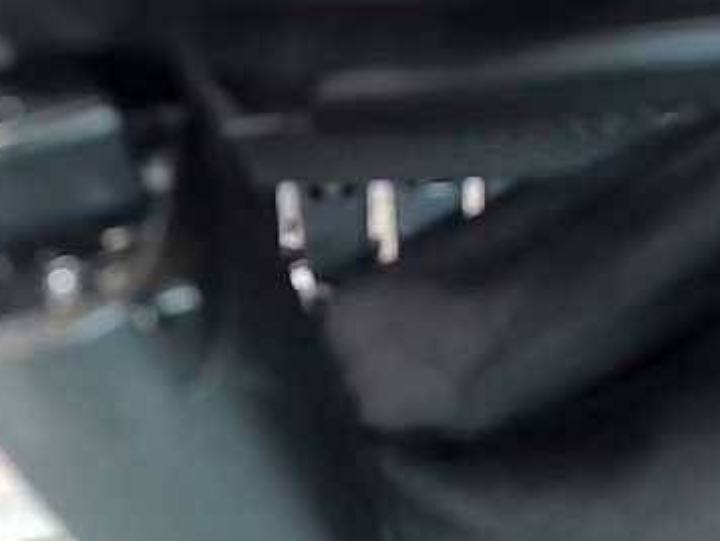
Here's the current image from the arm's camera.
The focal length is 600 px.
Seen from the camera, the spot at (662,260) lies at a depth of 3 in.
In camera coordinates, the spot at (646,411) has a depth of 3 in.
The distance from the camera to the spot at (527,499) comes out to 3 in.
